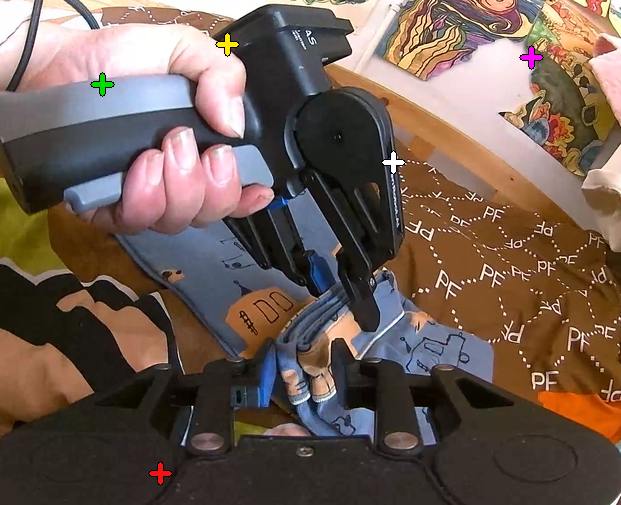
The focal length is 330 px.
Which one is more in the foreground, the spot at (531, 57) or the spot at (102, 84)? spot at (102, 84)
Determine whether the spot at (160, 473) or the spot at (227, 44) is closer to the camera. spot at (160, 473)
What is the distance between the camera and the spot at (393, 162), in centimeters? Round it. 15
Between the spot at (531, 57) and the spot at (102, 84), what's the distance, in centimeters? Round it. 76
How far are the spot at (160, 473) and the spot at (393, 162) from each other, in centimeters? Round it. 15
